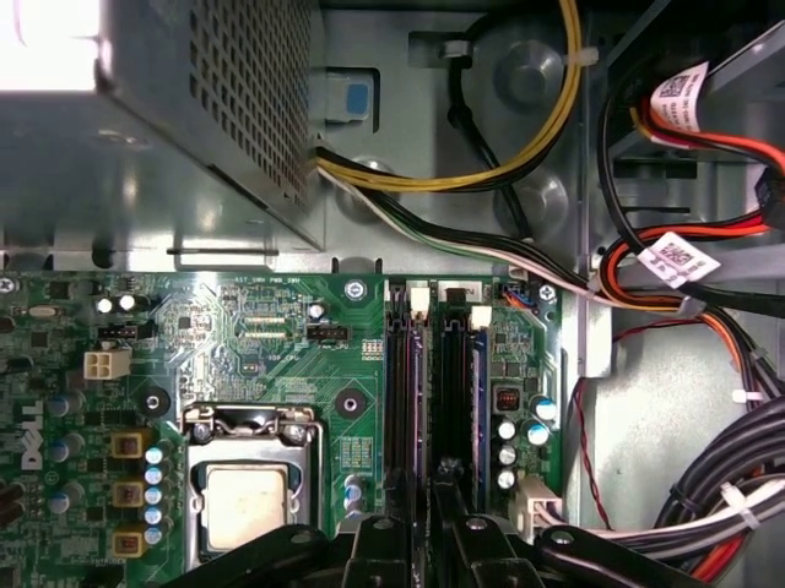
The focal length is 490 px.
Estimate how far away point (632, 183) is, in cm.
19.0
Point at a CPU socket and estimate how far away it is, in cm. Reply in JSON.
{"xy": [254, 458], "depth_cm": 17.8}
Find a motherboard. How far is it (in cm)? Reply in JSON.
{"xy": [189, 413], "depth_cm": 18.1}
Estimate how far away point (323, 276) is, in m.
0.185
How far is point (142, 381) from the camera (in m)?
0.183
